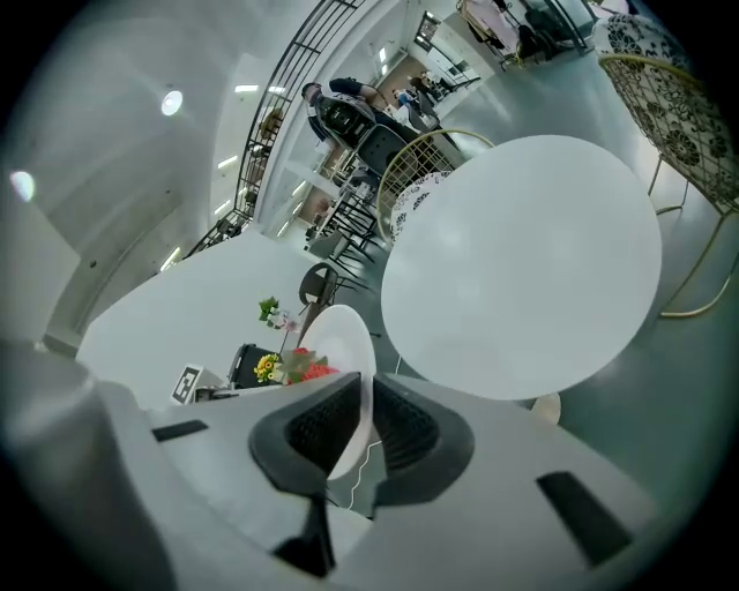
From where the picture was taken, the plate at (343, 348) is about 14.9 cm away.
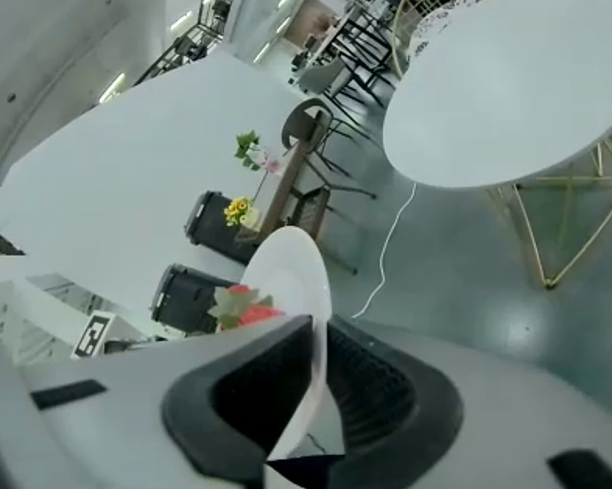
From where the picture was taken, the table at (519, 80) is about 18.6 cm away.
